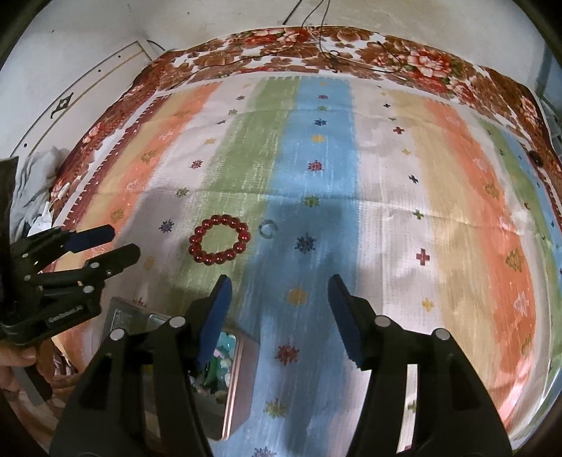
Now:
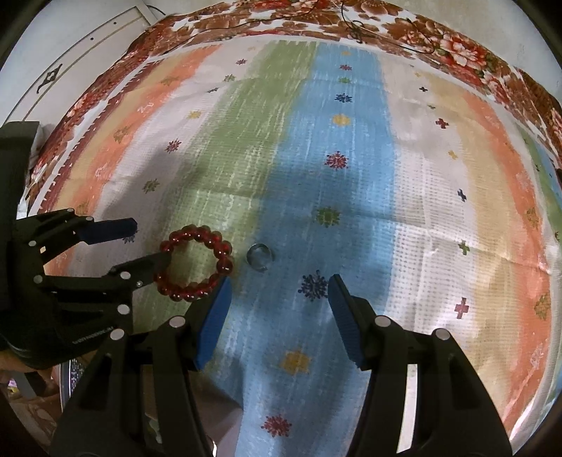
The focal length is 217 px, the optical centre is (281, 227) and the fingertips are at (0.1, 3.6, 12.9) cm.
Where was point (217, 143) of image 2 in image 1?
[231, 160]
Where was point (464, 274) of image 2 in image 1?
[420, 233]
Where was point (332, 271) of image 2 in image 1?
[315, 233]
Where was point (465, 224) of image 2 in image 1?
[417, 198]
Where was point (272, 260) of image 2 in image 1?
[276, 231]
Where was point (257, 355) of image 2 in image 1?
[269, 294]
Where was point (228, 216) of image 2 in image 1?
[244, 207]
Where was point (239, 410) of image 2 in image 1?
[257, 343]
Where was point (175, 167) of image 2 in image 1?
[200, 178]
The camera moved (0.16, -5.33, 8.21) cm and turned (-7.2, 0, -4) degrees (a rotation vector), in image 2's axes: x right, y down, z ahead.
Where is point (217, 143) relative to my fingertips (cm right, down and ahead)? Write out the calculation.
Same point in image 1: (231, 160)
Lens distortion: too large to triangulate
Estimated depth ~ 21.9 cm
Right of the camera ~ -7.0 cm
Down from the camera ~ -9.3 cm
Offset = (right, down, depth) - fingertips = (-7.0, -9.3, 21.9) - (0.1, 3.6, 12.9) = (-7.1, -12.9, 9.0) cm
Is that point where the fingertips would close? no
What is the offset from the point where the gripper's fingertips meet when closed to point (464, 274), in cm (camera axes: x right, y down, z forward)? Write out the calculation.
Same point in image 1: (420, 233)
Lens distortion: too large to triangulate
Estimated depth ~ 14.2 cm
Right of the camera ~ 16.9 cm
Down from the camera ~ 4.4 cm
Offset = (right, down, depth) - fingertips = (16.9, 4.4, 14.2) - (0.1, 3.6, 12.9) = (16.8, 0.8, 1.3) cm
Is that point where the fingertips would close? no
